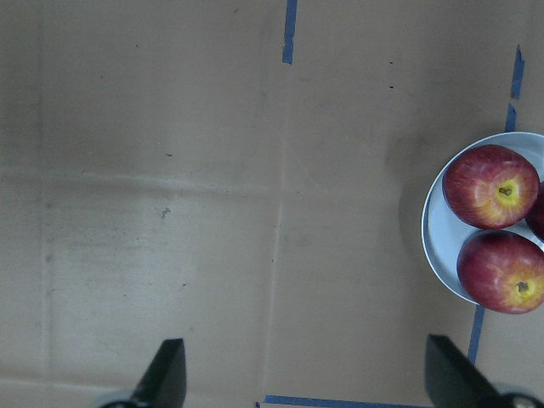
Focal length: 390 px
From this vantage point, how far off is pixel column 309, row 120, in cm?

40.5

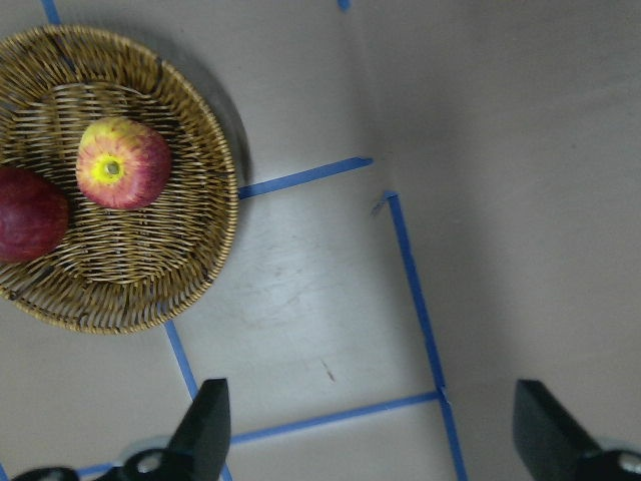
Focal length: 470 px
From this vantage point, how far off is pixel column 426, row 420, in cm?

46.9

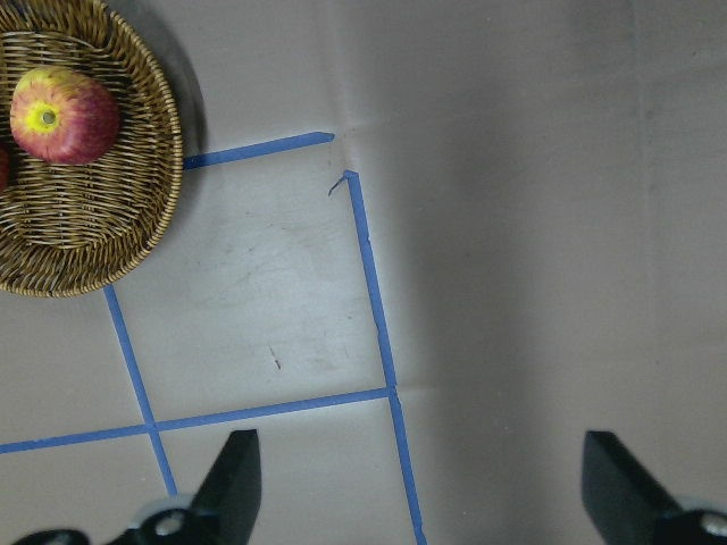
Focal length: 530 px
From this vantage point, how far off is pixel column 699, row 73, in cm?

41.0

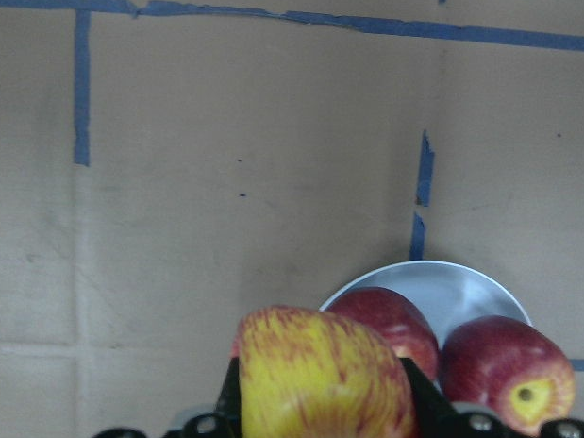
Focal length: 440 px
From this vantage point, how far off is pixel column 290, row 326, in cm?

15.1

